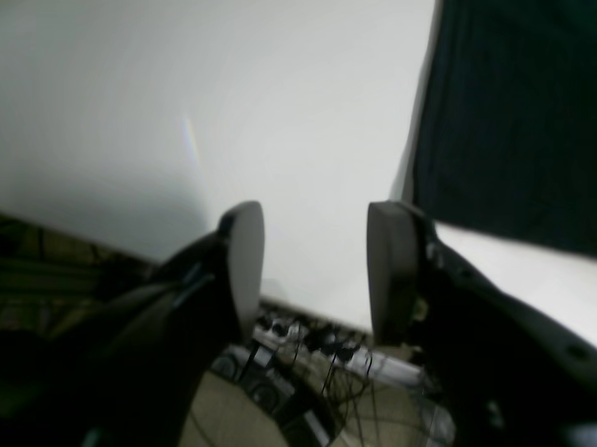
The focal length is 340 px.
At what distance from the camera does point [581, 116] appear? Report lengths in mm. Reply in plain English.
Approximately 202 millimetres.
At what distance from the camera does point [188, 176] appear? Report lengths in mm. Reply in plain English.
Approximately 207 millimetres.
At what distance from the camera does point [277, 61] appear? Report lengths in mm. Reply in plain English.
Approximately 223 millimetres.
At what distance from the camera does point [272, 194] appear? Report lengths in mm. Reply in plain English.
Approximately 200 millimetres.
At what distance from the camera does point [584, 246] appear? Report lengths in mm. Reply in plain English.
Approximately 185 millimetres.
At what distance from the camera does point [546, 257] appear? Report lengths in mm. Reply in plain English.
Approximately 184 millimetres.
